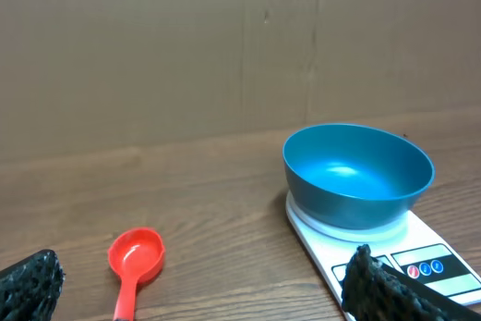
sideways offset of the scoop at (136, 251) from fingertips = left: 8.7 centimetres
the blue bowl at (359, 172) axial distance ahead of gripper = 30.5 centimetres
fingertip-to-white scale at (406, 244) distance = 34.2 centimetres
gripper lateral delta to the blue bowl at (359, 172) = right: 21.6 centimetres
